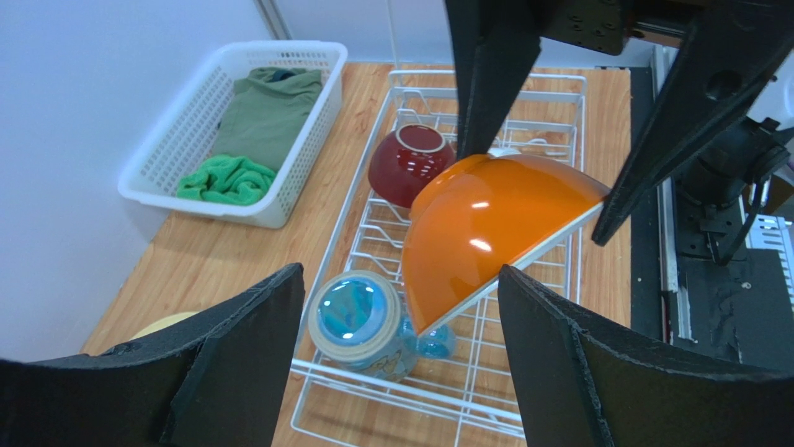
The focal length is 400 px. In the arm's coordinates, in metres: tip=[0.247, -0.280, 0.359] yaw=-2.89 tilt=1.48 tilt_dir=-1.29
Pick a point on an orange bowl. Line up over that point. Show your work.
Orange bowl: at (503, 205)
Going straight down, the gripper lands at: (417, 311)
Gap right in the picture ≈ 0.040 m
Gap up in the picture ≈ 0.028 m
Picture right, in the arm's axes = (cos(yaw), sin(yaw)) = (cos(-2.89), sin(-2.89)) = (-0.969, -0.249)
Picture up, in the arm's axes = (-sin(yaw), cos(yaw)) = (0.249, -0.969)
Move = gap right × picture right + gap up × picture up = 0.040 × (-0.969, -0.249) + 0.028 × (0.249, -0.969) = (-0.032, -0.037) m
Goal = tip + move = (0.247, -0.280) + (-0.032, -0.037) = (0.215, -0.317) m
Distance to move = √((-0.032)² + (-0.037)²) = 0.049 m
Already lined up (within 0.02 m)? 0.049 ≥ 0.02, so no
